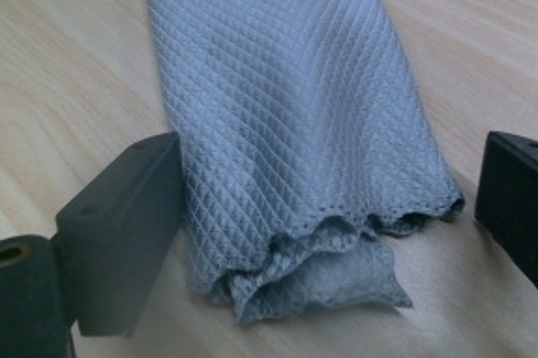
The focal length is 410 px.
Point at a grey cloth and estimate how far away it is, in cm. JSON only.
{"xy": [315, 165], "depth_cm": 8.4}
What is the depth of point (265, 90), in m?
0.10
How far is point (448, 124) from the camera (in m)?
0.12
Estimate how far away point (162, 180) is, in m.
0.08
